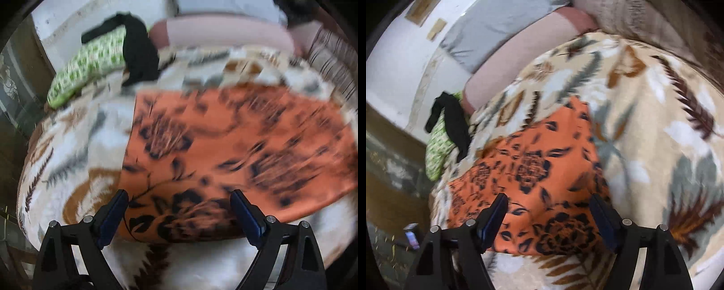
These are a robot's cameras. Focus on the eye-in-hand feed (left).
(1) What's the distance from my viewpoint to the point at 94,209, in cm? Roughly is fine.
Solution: approximately 16 cm
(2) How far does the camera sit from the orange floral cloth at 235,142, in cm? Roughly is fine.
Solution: approximately 16 cm
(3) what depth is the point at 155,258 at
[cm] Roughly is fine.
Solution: approximately 12 cm
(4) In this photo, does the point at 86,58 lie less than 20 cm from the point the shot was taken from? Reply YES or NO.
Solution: NO
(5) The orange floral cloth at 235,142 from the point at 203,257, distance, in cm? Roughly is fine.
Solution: approximately 14 cm
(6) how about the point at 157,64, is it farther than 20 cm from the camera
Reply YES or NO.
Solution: YES
